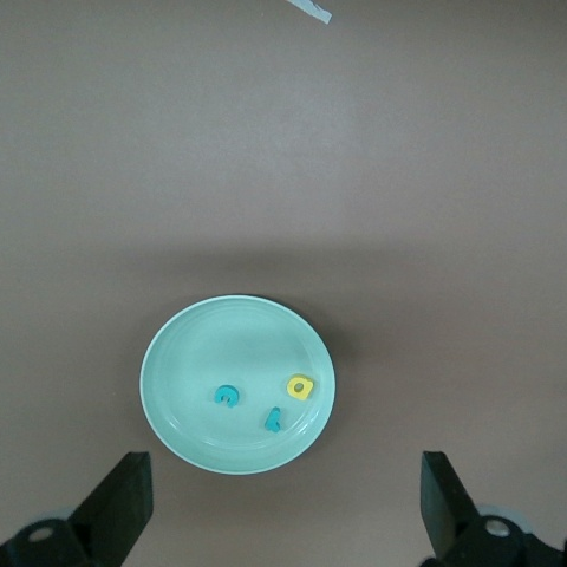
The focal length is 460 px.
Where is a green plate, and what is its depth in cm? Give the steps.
Position in the image: (246, 343)
Edge pixels: (141, 385), (334, 385)
Apparent size = 334 − 141 = 193 px
Physical size ≈ 19.7 cm
Depth = focal length × physical size / apparent size = 460 × 19.7 / 193 = 47.0 cm
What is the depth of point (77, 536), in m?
0.10
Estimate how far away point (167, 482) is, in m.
0.51
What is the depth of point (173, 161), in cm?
43.8
